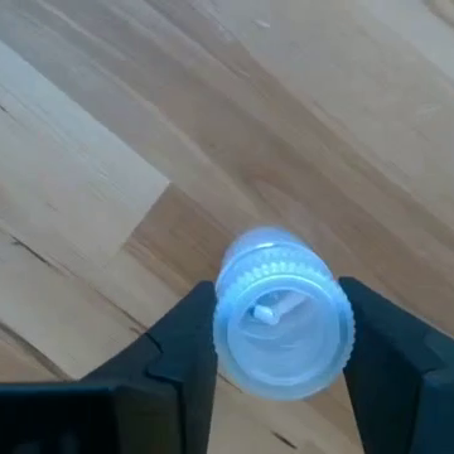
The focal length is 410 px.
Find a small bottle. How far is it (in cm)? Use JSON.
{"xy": [284, 327], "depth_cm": 9.2}
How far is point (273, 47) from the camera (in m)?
0.144
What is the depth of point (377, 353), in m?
0.074
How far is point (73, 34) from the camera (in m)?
0.149
